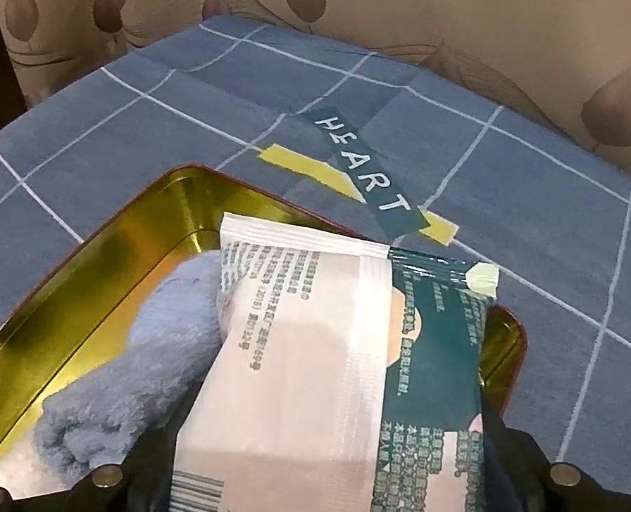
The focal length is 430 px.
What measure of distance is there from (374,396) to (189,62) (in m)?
0.36

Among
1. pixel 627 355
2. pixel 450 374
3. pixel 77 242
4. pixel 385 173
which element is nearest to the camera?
pixel 450 374

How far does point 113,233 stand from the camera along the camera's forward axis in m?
0.18

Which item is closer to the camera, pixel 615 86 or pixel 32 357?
pixel 32 357

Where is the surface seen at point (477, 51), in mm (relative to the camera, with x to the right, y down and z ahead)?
(126, -164, 301)

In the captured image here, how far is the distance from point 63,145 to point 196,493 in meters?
0.31

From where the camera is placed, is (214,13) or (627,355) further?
(214,13)

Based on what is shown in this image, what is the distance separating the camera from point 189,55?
0.37 m

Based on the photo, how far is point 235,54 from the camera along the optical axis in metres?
0.37

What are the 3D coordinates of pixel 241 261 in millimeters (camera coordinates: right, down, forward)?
(-21, 1, 121)

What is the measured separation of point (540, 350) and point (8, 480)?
0.24 meters

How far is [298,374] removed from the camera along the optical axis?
0.308 ft

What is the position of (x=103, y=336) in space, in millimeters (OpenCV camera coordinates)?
(-104, 38, 191)

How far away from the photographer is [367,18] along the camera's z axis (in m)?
0.34

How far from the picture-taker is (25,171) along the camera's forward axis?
272 millimetres

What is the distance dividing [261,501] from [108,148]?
0.28m

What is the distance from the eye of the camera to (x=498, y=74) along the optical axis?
0.992 feet

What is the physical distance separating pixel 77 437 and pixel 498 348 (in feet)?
0.49

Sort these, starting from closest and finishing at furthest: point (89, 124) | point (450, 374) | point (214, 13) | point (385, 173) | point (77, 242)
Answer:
1. point (450, 374)
2. point (77, 242)
3. point (385, 173)
4. point (89, 124)
5. point (214, 13)

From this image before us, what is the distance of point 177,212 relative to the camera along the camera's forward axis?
0.21 m

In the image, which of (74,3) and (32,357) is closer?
(32,357)

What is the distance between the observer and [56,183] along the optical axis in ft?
0.87
